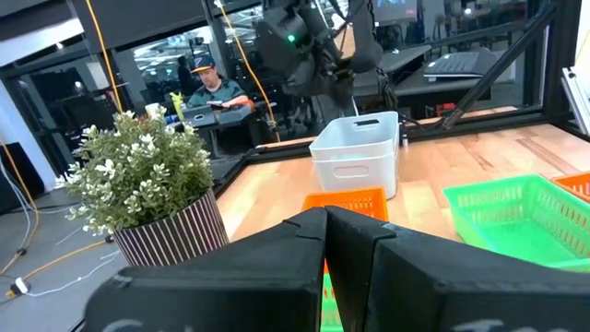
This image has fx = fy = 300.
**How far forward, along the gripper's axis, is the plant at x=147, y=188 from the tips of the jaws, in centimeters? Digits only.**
19.9

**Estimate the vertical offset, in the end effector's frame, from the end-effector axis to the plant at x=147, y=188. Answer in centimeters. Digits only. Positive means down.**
7.5

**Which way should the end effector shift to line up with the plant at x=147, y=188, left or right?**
left

